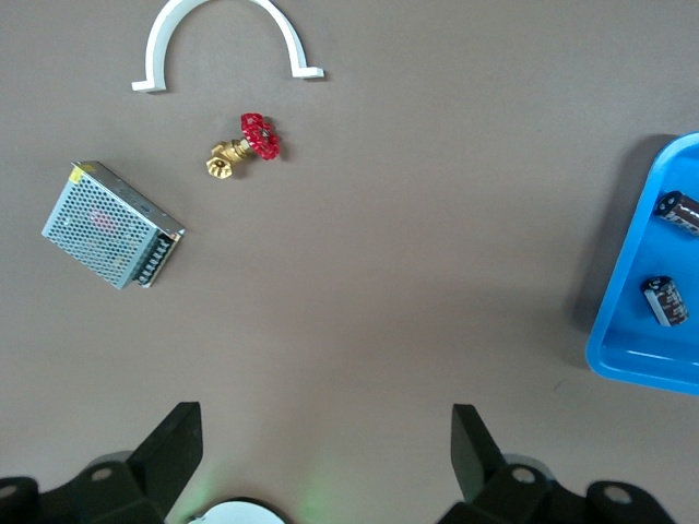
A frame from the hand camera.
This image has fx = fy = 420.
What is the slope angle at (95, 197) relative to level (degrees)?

4 deg

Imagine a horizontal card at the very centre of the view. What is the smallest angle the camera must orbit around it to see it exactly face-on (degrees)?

18 deg

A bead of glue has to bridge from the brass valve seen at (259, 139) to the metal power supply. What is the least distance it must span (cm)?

8.2 cm

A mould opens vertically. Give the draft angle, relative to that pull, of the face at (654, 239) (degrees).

89 deg

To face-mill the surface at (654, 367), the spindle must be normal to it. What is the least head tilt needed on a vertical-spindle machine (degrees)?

66 deg

